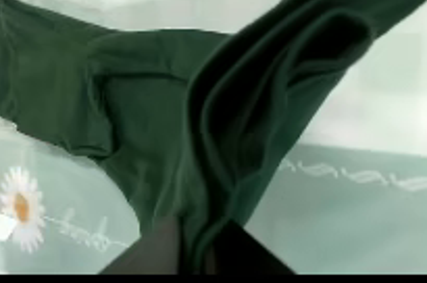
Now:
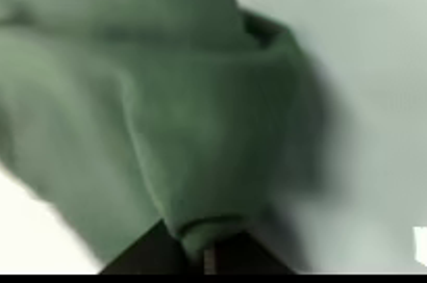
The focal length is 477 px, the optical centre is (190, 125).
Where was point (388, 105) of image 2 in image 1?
[310, 206]
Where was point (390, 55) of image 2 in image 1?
[317, 189]
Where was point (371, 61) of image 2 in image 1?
[309, 188]
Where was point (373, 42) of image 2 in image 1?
[312, 182]
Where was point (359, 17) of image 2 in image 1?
[309, 172]
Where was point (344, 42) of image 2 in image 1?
[300, 178]
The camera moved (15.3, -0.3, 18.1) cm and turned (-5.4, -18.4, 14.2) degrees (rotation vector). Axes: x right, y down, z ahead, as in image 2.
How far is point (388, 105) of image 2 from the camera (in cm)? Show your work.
Same point in image 1: (310, 206)
Lens distortion: small
With the camera's turn undone = (310, 206) rotated by (5.4, 18.4, -14.2) degrees = (504, 112)
Disparity in x = 504 − 388 = 116 px
Pixels from centre = 504 − 190 = 314 px
Depth = (focal length × move right − pixels from centre × move ahead) ÷ disparity = (477 × 15.3 − 314 × 18.1) ÷ 116 = (7298.1 − 5683.4) ÷ 116 = 1614.7 ÷ 116 = 13.9 cm
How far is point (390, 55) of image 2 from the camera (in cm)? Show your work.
Same point in image 1: (317, 189)
Lens distortion: small
With the camera's turn undone = (317, 189) rotated by (5.4, 18.4, -14.2) degrees = (509, 91)
Disparity in x = 509 − 390 = 119 px
Pixels from centre = 509 − 190 = 319 px
Depth = (focal length × move right − pixels from centre × move ahead) ÷ disparity = (477 × 15.3 − 319 × 18.1) ÷ 119 = (7298.1 − 5773.9) ÷ 119 = 1524.2 ÷ 119 = 12.8 cm
